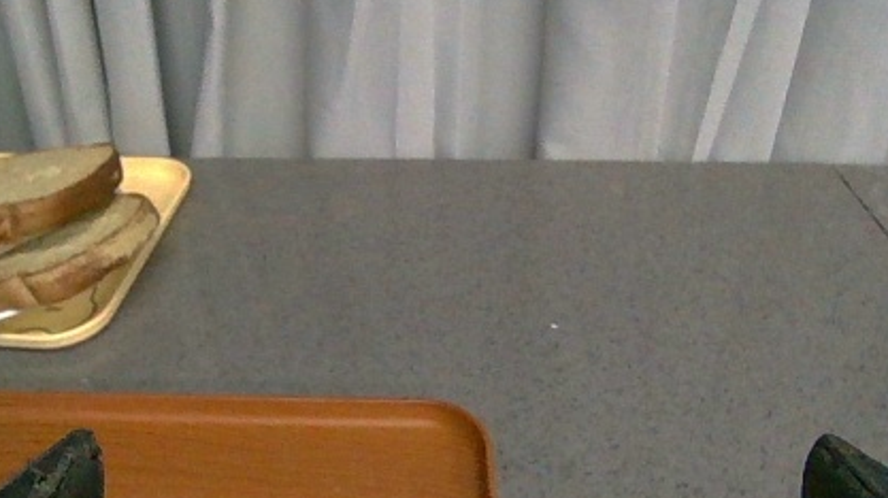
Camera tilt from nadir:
57°
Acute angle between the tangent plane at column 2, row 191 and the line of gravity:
83°
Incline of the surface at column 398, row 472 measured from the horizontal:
1°
